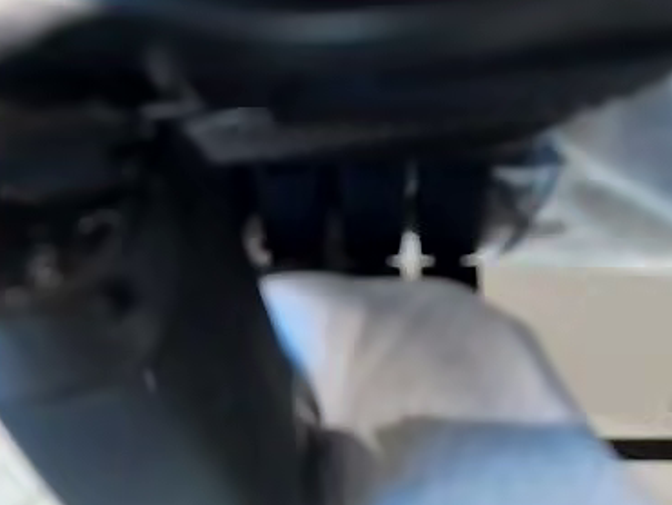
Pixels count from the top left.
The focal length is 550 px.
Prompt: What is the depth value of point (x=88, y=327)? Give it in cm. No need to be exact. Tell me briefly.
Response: The camera is separated from point (x=88, y=327) by 5 cm.

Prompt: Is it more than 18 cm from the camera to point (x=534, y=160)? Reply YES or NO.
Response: NO

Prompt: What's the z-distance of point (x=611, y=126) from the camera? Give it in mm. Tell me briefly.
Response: Relative to the camera, point (x=611, y=126) sits at a depth of 82 mm.

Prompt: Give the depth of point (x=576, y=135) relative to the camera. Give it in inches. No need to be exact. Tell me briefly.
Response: Point (x=576, y=135) sits 3 in from the camera.

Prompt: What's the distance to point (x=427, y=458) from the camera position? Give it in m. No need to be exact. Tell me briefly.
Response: Point (x=427, y=458) has a depth from the camera of 0.09 m.

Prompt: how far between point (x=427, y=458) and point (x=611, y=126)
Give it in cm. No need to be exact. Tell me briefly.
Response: Going straight from point (x=427, y=458) to point (x=611, y=126) covers 6 cm.

